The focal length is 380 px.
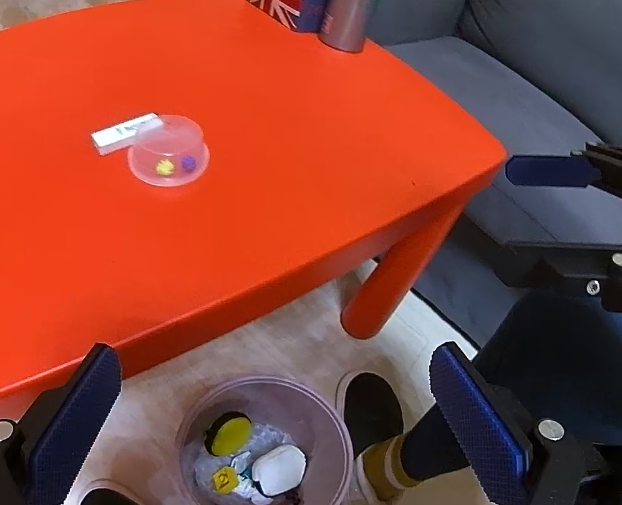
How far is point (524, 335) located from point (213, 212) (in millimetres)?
288

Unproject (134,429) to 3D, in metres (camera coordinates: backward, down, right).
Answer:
(-0.543, 0.300, -0.288)

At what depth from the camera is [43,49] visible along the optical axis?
33.1 cm

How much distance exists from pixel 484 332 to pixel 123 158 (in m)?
0.77

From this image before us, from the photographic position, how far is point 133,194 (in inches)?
9.42

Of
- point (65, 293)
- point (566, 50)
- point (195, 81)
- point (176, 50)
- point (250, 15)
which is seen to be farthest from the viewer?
point (566, 50)

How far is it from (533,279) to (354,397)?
1.889ft

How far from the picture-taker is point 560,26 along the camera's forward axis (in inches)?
27.13

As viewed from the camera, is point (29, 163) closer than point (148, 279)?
No

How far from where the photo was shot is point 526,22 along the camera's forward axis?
0.75 metres

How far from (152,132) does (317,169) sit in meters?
0.13

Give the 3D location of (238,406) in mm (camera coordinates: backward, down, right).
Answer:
(-514, 222, -101)

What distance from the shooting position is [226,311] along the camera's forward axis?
221 millimetres

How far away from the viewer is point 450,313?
81.9 cm

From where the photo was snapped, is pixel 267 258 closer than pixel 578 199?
Yes

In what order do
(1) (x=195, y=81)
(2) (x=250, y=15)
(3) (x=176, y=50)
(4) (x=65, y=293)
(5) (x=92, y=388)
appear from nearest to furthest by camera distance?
(5) (x=92, y=388) < (4) (x=65, y=293) < (1) (x=195, y=81) < (3) (x=176, y=50) < (2) (x=250, y=15)

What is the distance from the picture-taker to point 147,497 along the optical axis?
0.48m

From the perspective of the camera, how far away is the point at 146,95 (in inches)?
12.24

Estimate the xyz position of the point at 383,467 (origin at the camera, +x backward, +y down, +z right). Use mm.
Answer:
(-495, 315, 113)

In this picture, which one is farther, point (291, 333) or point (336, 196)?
point (291, 333)

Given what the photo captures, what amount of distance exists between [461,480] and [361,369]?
1.047ft

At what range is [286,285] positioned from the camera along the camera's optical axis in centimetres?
24.6

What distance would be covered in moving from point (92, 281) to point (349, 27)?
44.6 centimetres
